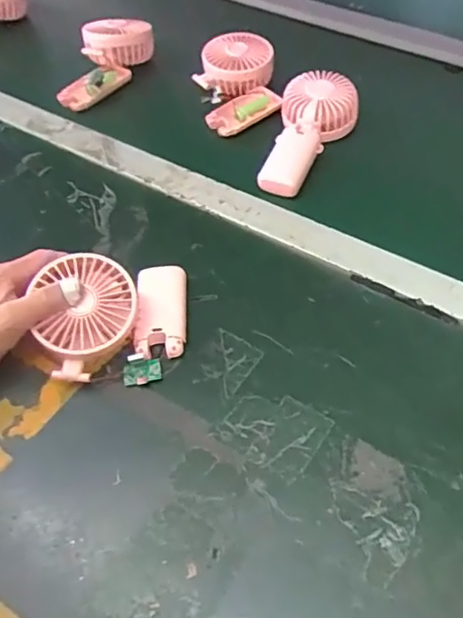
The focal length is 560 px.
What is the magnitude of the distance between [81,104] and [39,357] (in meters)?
0.378

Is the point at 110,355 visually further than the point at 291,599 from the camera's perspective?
Yes

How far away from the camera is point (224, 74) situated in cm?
68.9

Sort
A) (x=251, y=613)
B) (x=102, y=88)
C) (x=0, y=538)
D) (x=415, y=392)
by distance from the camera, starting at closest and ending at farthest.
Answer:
1. (x=251, y=613)
2. (x=0, y=538)
3. (x=415, y=392)
4. (x=102, y=88)

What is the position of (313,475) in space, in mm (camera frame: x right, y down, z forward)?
(62, 125, 420)

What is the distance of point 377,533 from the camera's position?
394 mm

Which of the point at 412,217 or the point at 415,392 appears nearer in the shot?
the point at 415,392

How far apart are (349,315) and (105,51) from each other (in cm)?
48.7

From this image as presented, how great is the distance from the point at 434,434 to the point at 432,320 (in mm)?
111

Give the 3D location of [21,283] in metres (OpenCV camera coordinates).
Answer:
(-0.171, -0.022, 0.466)

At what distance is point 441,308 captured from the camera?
49.9cm

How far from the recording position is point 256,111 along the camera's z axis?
0.680 meters

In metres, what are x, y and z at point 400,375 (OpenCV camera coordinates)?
(0.142, 0.055, 0.464)

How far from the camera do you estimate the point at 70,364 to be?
46.3 centimetres

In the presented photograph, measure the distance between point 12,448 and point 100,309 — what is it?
0.126m

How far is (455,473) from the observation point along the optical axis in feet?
1.365

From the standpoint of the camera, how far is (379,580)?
14.77 inches

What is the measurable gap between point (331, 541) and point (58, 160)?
50.3cm

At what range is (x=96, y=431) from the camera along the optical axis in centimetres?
45.0

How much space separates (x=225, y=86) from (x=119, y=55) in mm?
153

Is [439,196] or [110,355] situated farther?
[439,196]

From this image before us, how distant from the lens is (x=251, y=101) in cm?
68.7

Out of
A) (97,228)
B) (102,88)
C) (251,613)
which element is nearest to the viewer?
(251,613)
